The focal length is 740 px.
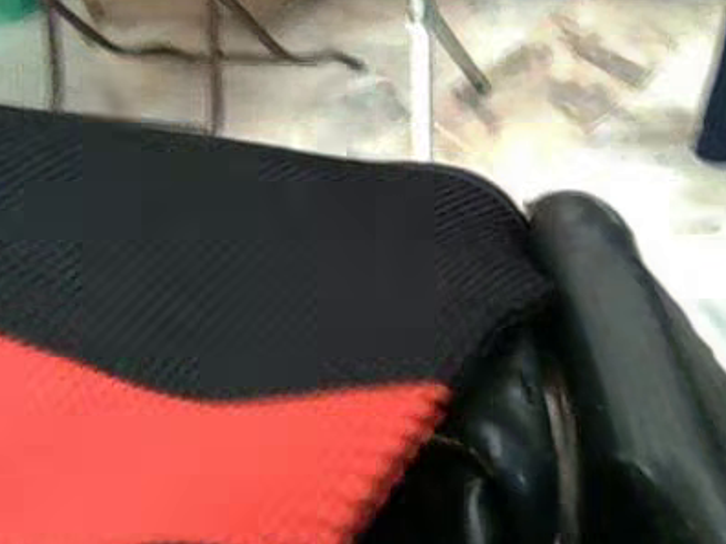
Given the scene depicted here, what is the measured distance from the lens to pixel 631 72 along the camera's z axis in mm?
1283

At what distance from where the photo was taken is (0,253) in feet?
0.258

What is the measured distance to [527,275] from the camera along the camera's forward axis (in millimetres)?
71

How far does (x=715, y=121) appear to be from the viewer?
34.39 inches

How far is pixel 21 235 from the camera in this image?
8.0 cm

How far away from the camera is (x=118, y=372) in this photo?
0.236ft

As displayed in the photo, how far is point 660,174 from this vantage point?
3.526 ft

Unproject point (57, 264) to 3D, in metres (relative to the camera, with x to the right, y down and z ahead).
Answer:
(-0.031, -0.001, 0.078)

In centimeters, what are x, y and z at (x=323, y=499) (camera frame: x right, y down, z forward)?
(-0.4, 2.3, 7.7)

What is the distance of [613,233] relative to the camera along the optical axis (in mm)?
77

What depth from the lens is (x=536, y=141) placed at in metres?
1.200
